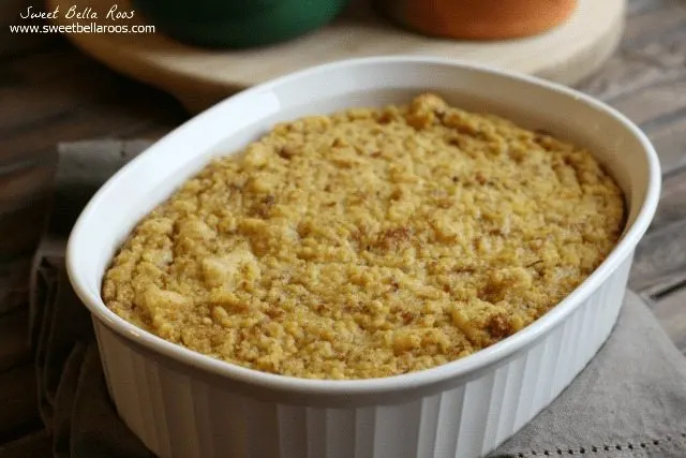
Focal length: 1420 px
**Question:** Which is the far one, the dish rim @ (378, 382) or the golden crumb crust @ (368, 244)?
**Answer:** The golden crumb crust

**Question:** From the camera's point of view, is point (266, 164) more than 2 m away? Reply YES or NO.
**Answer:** NO

